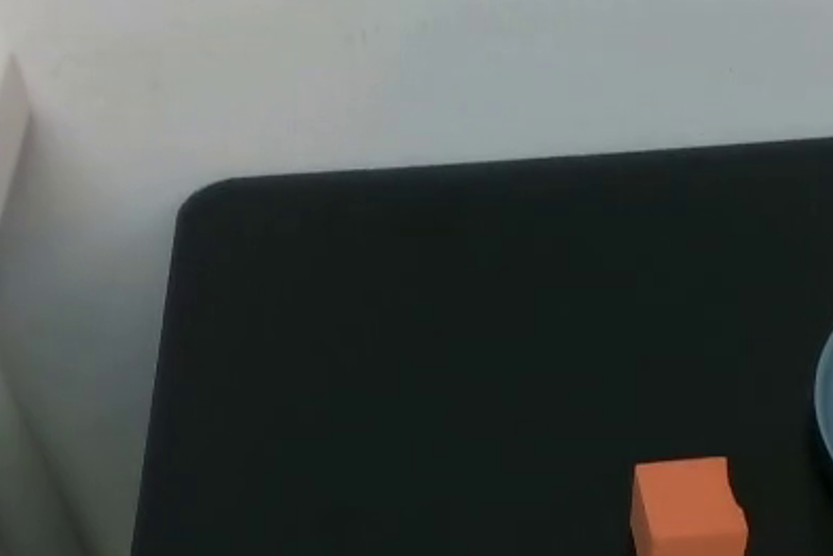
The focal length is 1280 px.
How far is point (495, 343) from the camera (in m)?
0.673
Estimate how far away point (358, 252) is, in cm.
73.0
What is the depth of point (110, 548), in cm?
106.9
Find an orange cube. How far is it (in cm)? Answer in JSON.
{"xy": [690, 533], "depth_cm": 53.2}
